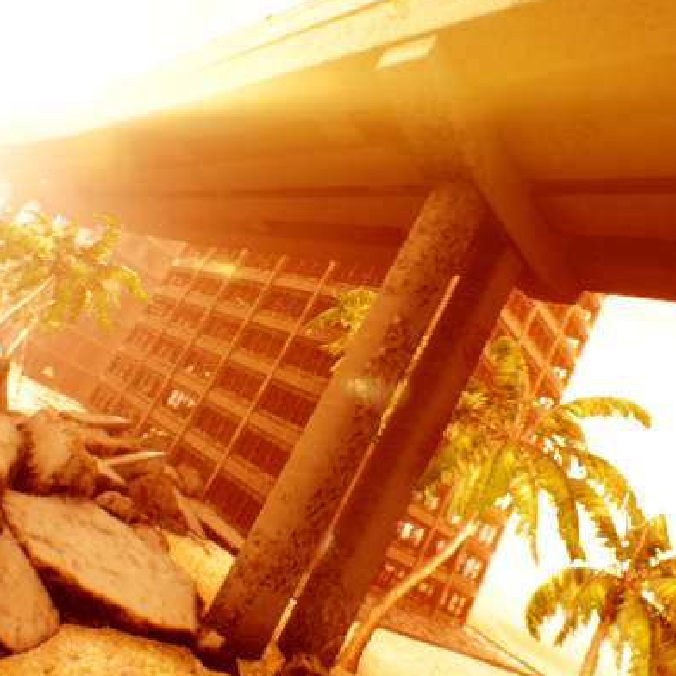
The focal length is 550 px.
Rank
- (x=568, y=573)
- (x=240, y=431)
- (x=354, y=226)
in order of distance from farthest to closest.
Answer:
(x=240, y=431) → (x=354, y=226) → (x=568, y=573)

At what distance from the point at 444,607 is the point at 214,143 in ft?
130

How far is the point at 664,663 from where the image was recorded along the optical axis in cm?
1339

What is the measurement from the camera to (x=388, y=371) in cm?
1475

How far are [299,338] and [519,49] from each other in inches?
908

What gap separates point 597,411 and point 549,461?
2.04 metres

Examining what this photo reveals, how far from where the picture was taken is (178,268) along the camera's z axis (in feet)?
158

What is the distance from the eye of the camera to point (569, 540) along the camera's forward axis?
14.7m

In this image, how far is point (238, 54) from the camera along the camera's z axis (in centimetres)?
1993

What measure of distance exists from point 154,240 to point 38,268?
34652mm

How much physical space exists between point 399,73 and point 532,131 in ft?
12.7

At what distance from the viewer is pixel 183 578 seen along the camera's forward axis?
1346 centimetres

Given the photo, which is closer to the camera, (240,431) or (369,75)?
(369,75)

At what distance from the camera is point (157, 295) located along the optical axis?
1882 inches

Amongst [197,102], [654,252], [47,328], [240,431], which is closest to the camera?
[654,252]

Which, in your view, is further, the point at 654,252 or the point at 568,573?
the point at 654,252

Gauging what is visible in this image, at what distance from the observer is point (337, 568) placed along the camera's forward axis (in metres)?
15.3

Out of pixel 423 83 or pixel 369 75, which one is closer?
pixel 423 83

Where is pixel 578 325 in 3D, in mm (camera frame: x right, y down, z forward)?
(20285, -1258, 49419)

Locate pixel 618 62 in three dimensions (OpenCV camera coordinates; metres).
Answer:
(5.80, -5.79, 11.98)

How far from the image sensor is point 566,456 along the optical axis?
16971mm

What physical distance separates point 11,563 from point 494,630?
65068mm

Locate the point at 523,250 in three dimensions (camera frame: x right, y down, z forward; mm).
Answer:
(5687, -2769, 17775)
